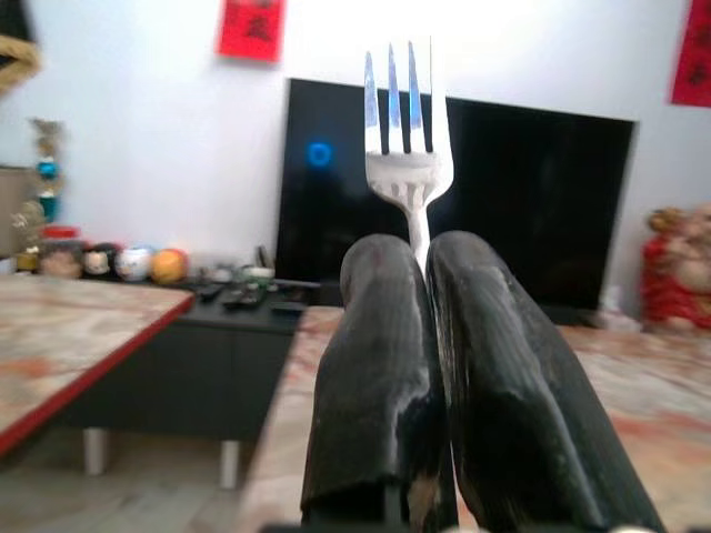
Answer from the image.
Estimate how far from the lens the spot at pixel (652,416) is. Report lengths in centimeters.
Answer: 54.1
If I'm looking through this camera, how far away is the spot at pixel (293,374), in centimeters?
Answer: 54.2
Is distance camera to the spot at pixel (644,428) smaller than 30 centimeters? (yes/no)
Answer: no
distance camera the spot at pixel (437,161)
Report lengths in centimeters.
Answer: 12.1
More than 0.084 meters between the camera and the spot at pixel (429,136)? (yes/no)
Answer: yes
